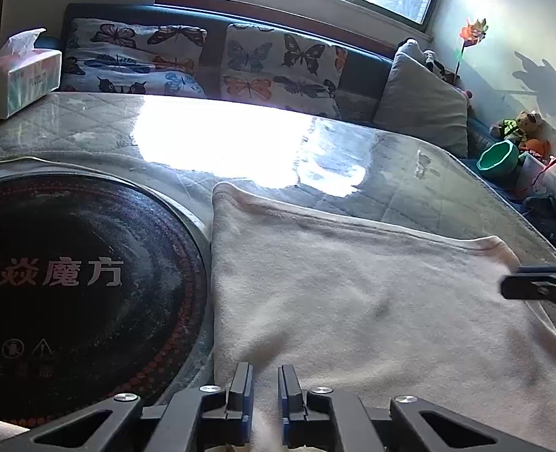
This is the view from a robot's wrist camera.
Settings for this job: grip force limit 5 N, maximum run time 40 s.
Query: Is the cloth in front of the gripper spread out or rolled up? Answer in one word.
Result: Spread
Query: Depth check: is the point at x=19, y=395 in front of the point at x=486, y=10 from the camera's point of view?
Result: yes
Query: I'm trying to figure out if the point at x=85, y=89 or the point at x=101, y=411 is closer to the camera. Which? Tell me briefly.
Result: The nearer one is the point at x=101, y=411.
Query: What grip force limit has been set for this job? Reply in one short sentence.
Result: The grip force limit is 5 N.
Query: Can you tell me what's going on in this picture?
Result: A dark gripper is positioned over a greyish-beige cloth on a shiny table, next to a round black cooking surface, with a sofa and cushions in the background.
Query: Estimate depth: the desk near x=367, y=158. Tell me briefly.
Result: Roughly 47.1 cm.
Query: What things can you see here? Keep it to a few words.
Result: Cloth, table, round black cooktop, tissue box, sofa, cushions, toys
Query: the depth at the point at x=473, y=152? Tell me briefly.
Result: 205.4 cm, roughly.
